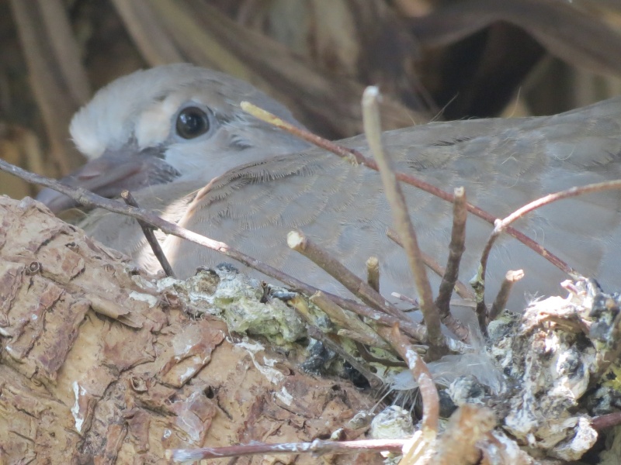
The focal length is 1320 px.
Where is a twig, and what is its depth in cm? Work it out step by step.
Location: (398, 176)
Edge pixels: (242, 101), (575, 273)
Apparent span = sqrt((575 - 242)**2 + (273 - 101)**2) = 375 px
Real span ~ 5.5 cm
Depth = focal length * real span / apparent span = 1320 * 5.5 / 375 = 19.4 cm
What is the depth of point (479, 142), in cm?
24.2
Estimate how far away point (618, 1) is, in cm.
27.4
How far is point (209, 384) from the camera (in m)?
0.203
